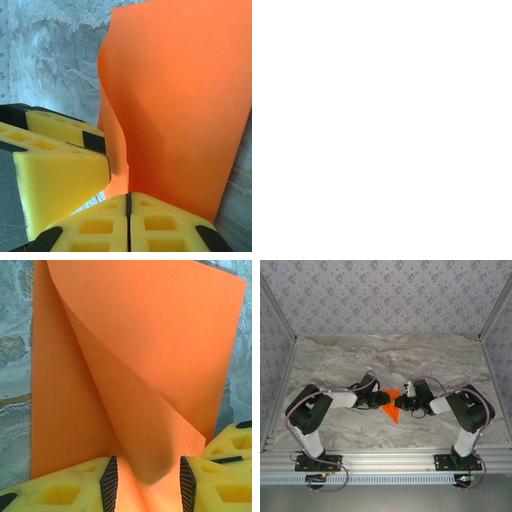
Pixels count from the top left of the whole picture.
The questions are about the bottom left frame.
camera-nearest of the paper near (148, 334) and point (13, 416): point (13, 416)
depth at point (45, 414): 0.075 metres
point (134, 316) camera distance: 0.085 metres
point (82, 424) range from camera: 0.084 metres
